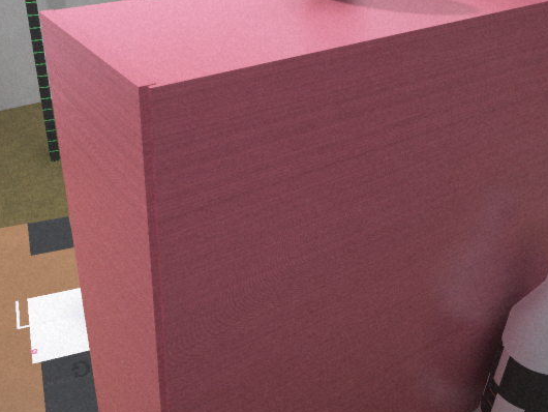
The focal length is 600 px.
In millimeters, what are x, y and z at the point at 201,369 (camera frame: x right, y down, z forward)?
(-52, 115, 430)

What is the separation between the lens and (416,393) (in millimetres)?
676

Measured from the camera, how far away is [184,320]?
0.395m

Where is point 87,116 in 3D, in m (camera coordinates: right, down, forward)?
(-0.121, -0.058, 0.379)

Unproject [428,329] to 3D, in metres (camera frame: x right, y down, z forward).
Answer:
(0.153, 0.122, 0.619)

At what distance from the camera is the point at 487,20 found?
437mm

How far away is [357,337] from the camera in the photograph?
54.2cm

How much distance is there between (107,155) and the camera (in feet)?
1.210

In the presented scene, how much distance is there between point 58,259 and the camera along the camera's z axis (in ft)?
3.326

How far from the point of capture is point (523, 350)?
0.672 metres

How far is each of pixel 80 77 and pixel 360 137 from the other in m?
0.190

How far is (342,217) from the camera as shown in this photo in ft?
1.463

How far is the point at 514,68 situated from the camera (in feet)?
1.602
